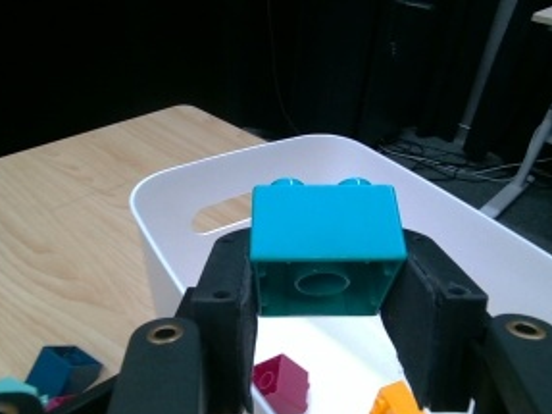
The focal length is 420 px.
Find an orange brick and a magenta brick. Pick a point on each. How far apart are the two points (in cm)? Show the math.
Orange brick: at (399, 413), depth ≈ 27.5 cm
Magenta brick: at (281, 382), depth ≈ 28.0 cm
Offset across the image ≈ 8.0 cm
Depth offset = 28.0 - 27.5 = 0.5 cm
Total distance = √(offset across the image² + depth offset²) = √(8.0² + 0.5²) = 8.0 cm
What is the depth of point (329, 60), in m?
1.49
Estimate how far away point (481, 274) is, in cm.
26.9
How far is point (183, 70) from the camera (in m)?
1.29
